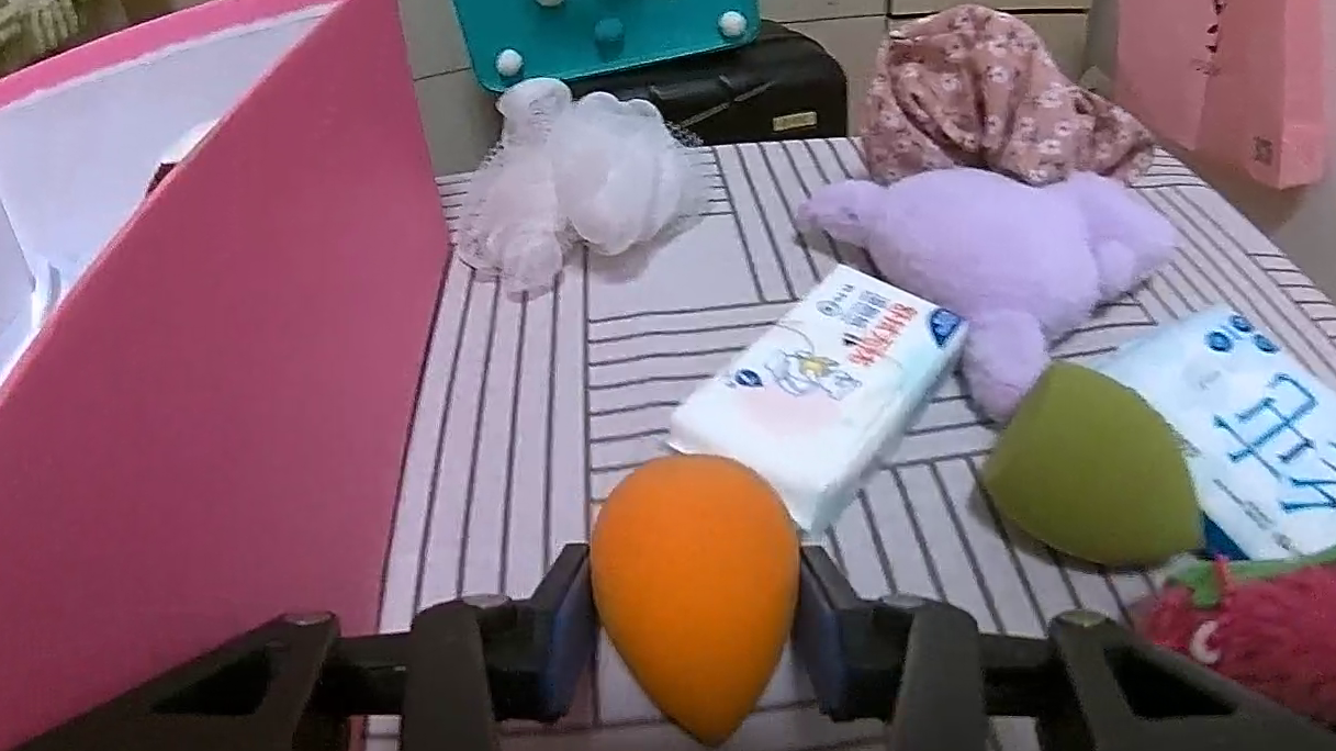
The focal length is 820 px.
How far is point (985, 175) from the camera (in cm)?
23.5
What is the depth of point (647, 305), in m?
0.253
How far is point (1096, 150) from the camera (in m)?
0.250
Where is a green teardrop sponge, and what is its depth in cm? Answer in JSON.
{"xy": [1090, 471], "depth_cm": 15.5}
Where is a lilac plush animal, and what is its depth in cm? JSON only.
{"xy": [1022, 258], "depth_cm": 21.1}
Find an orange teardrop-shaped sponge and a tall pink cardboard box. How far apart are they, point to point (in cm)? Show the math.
Orange teardrop-shaped sponge: at (693, 540), depth ≈ 12.8 cm
Tall pink cardboard box: at (108, 426), depth ≈ 8.0 cm
Difference in the image plane ≈ 7.3 cm
Depth difference = 12.8 - 8.0 = 4.8 cm
Straight-line distance = √(difference in the image plane² + depth difference²) = √(7.3² + 4.8²) = 8.7 cm
